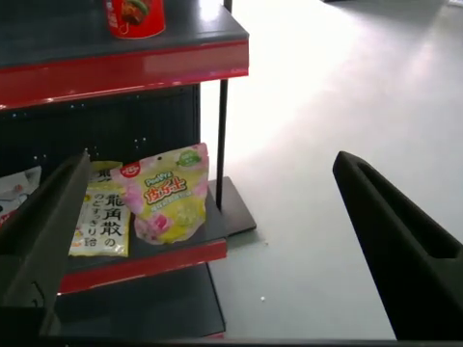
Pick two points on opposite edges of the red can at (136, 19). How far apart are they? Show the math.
Actual size ≈ 6.1 cm
Opposite edges: (108, 19), (164, 19)
Size in pixels = 164 - 108 = 56 px
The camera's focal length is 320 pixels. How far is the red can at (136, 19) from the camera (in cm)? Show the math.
Depth = focal length * actual size / size in pixels = 320 * 6.1 / 56 = 34.9 cm
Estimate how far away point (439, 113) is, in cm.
197.9
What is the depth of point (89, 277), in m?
0.64
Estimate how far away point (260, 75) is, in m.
2.21
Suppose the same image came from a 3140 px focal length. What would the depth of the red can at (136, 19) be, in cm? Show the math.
Depth = focal length * actual size / size in pixels = 3140 * 6.1 / 56 = 342.0 cm
